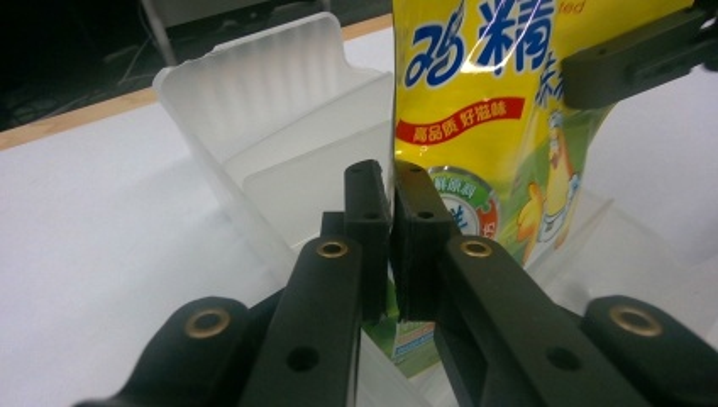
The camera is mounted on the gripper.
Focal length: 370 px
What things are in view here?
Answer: Black gripper parts, a yellow packet, translucent plastic containers, a white tabletop
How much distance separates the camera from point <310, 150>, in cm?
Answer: Close to 27.6 centimeters.
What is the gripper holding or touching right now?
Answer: It appears to be pinching the edge of a yellow and green packet.
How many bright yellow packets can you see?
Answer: There is one bright yellow packet.
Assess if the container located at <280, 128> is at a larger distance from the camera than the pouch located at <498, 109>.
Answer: Yes
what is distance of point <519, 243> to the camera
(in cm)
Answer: Maybe 13.1 centimeters.
